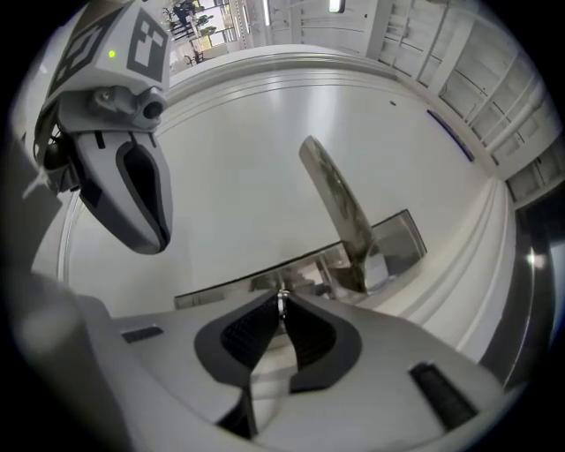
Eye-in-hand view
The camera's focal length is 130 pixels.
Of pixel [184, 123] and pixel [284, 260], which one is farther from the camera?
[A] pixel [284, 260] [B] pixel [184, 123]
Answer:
[B]
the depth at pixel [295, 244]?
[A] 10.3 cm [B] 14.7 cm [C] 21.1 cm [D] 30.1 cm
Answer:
[B]
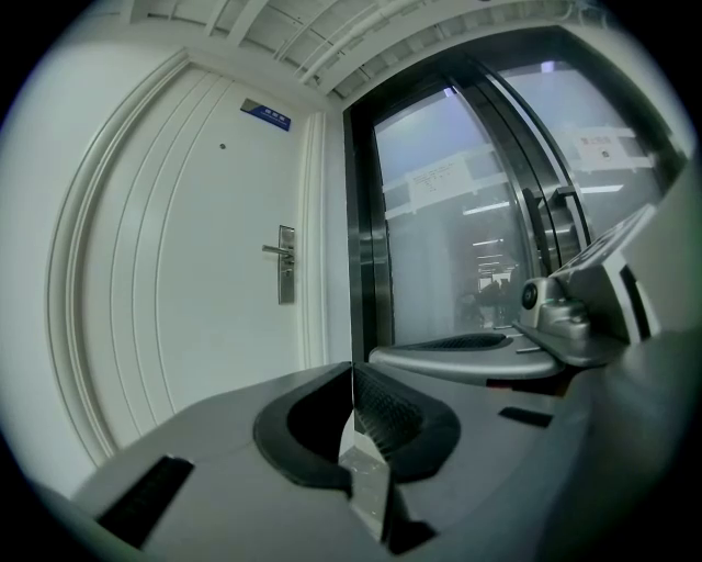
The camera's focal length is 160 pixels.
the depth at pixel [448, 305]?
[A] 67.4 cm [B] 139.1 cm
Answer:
[A]
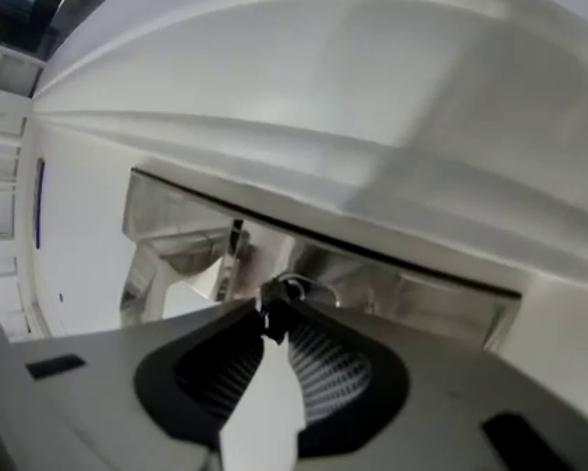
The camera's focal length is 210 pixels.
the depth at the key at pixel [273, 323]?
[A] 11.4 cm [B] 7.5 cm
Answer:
[A]
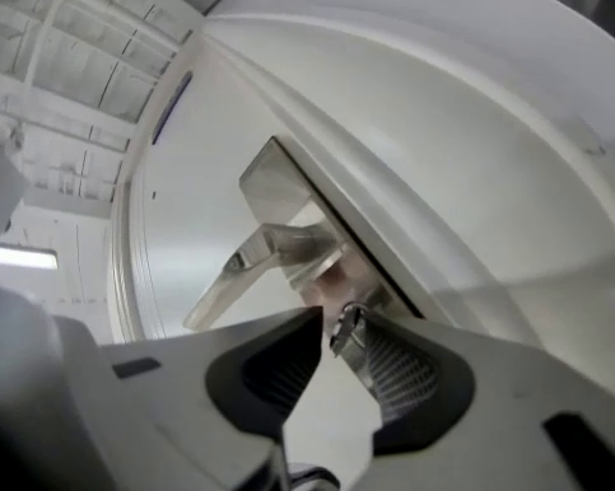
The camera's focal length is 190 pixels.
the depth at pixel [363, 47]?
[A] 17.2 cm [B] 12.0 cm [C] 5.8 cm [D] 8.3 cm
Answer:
[D]
